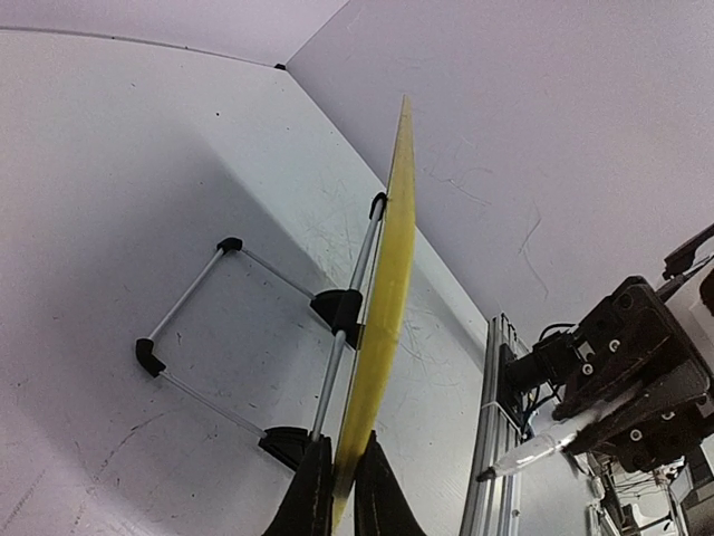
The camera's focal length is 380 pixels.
Query: camera to the whiteboard at (395, 258) distance pls
A. 27.6 cm
B. 13.9 cm
C. 7.0 cm
Result: C.
Query: Is the point at (290, 417) further away from the camera than the point at (492, 64)?
A. No
B. Yes
Result: A.
Query: Which object has the greater depth, the point at (343, 284) or the point at (383, 20)?
A. the point at (343, 284)
B. the point at (383, 20)
Result: B.
Query: From this vantage point, how far off is the point at (237, 309)?
A. 60.3 cm
B. 29.8 cm
Result: B.
Query: Kindly provide the distance between the whiteboard at (395, 258) and the point at (343, 284).
A. 4.8 cm
B. 18.7 cm
C. 37.0 cm
D. 9.4 cm
Result: C.
